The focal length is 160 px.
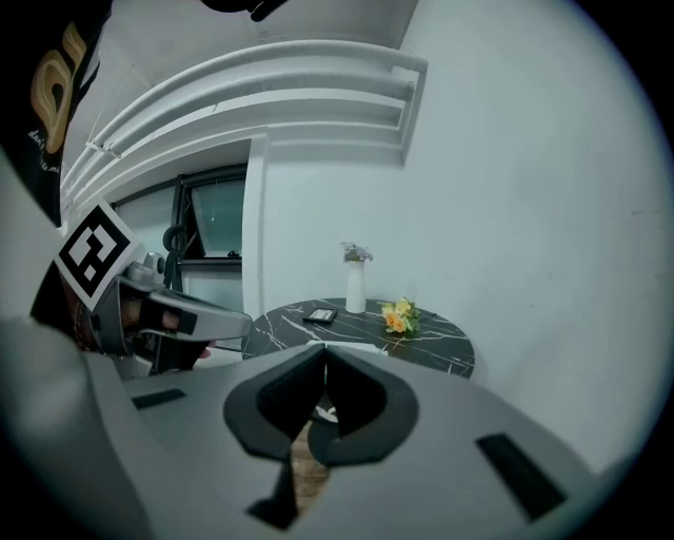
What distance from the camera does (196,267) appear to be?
1207mm

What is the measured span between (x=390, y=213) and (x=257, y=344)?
999mm

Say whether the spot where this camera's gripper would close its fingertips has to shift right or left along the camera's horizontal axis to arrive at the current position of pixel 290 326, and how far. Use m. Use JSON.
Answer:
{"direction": "left", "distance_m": 0.139}

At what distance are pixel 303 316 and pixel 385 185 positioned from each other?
3.106 ft

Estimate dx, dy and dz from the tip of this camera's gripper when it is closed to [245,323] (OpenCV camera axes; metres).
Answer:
(-0.079, 0.003, 0.041)

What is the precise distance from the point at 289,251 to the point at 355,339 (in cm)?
66.9

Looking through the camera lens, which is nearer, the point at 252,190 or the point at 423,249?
the point at 423,249

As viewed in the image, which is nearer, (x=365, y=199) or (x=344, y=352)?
(x=344, y=352)

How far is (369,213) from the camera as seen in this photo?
955mm

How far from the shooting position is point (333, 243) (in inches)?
37.83

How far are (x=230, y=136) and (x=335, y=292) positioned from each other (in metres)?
1.34

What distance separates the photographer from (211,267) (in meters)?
1.22

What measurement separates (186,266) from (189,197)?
67.4 centimetres

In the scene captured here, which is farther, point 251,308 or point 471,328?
point 251,308

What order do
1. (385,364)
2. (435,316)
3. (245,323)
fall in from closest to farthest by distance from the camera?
(385,364) → (245,323) → (435,316)

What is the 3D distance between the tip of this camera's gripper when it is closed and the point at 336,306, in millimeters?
713

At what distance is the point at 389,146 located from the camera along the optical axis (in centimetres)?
92.5

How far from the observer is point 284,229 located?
94.2cm

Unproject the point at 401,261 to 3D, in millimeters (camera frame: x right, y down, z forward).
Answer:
(473, -52, 982)

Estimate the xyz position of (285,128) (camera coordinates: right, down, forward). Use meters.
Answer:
(-0.309, -1.000, 0.884)

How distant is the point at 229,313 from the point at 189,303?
3.8 centimetres

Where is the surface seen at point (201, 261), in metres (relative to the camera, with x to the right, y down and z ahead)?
(-1.104, -0.068, 1.150)

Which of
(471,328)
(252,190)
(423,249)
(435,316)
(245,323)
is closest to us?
(245,323)

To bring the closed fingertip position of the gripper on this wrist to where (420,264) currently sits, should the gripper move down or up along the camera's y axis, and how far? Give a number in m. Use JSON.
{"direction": "up", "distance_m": 0.080}

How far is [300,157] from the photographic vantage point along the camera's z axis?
2.983 feet

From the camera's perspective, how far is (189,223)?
123.4 centimetres

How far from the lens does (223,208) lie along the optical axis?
4.217 feet
